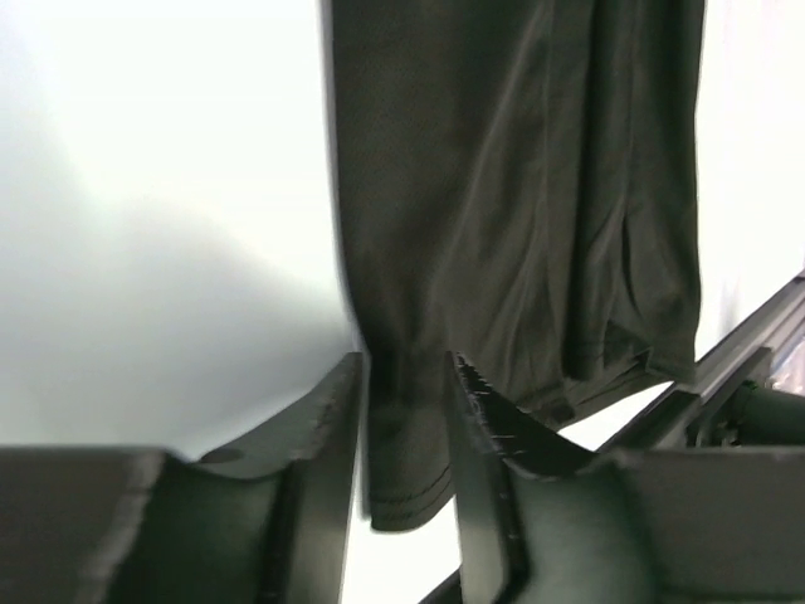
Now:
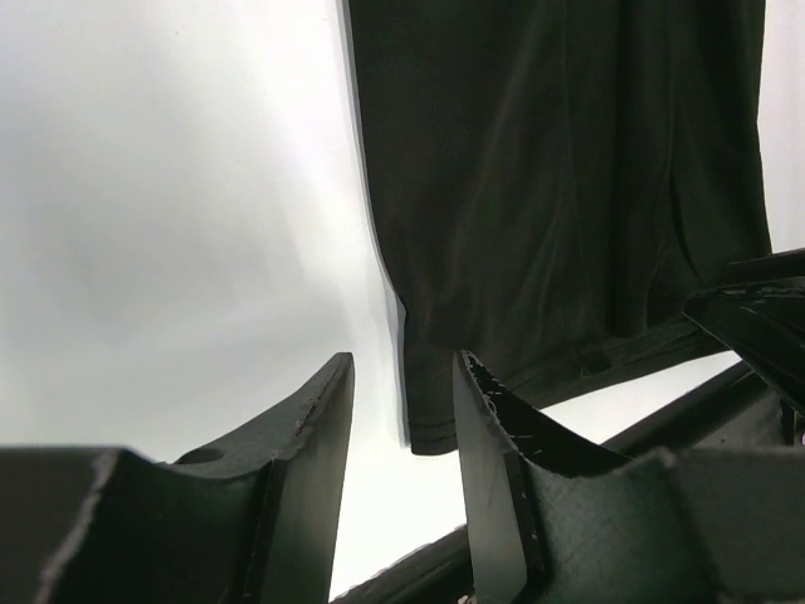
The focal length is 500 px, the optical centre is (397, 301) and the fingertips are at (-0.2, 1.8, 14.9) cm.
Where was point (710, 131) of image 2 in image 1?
[656, 174]
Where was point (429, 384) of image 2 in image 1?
[397, 453]
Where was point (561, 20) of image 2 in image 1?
[547, 40]
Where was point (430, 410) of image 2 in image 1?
[398, 482]
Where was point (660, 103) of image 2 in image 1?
[623, 142]
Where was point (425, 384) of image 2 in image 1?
[393, 452]
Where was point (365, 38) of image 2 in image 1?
[351, 29]
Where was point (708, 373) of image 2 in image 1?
[643, 403]
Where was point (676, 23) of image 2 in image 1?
[635, 61]
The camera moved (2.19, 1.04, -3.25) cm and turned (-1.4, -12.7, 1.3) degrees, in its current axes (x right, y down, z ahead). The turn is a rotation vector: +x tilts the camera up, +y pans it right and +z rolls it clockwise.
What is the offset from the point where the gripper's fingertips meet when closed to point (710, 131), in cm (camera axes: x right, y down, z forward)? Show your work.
In image 1: (656, 174)
Lens distortion: small
With the camera's turn undone = (656, 174) rotated by (1.4, 12.7, -1.3) degrees = (817, 131)
Parallax in x = 817 - 710 = 107 px
Pixels from centre = 817 - 397 = 420 px
Depth = (focal length * move right - pixels from centre * move ahead) / parallax = (500 * 2.19 - 420 * (-3.25)) / 107 = (1095 - (-1365)) / 107 = 2460 / 107 = 23.0 cm
Right of the camera: about 14.8 cm
Down from the camera: about -8.0 cm
From the fingertips = (right, down, depth) - fingertips = (14.8, -8.0, 23.0) - (-0.2, 1.8, 14.9) = (15.0, -9.8, 8.1) cm
Would the fingertips close on that exact spot? no
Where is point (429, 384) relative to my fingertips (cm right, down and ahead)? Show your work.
In image 1: (397, 453)
Lens distortion: small
With the camera's turn undone = (397, 453) rotated by (1.4, 12.7, -1.3) degrees = (513, 442)
Parallax in x = 513 - 429 = 84 px
Pixels from centre = 513 - 397 = 116 px
Depth = (focal length * move right - pixels from centre * move ahead) / parallax = (500 * 2.19 - 116 * (-3.25)) / 84 = (1095 - (-377)) / 84 = 1472 / 84 = 17.5 cm
Right of the camera = (x - centre x) * depth / focal length = (429 - 397) * 17.5 / 500 = 1.1 cm
Down from the camera = (y - centre y) * depth / focal length = (384 - 301) * 17.5 / 500 = 2.9 cm
From the fingertips = (right, down, depth) - fingertips = (1.1, 2.9, 17.5) - (-0.2, 1.8, 14.9) = (1.3, 1.1, 2.6) cm
Would the fingertips close on that exact spot? no
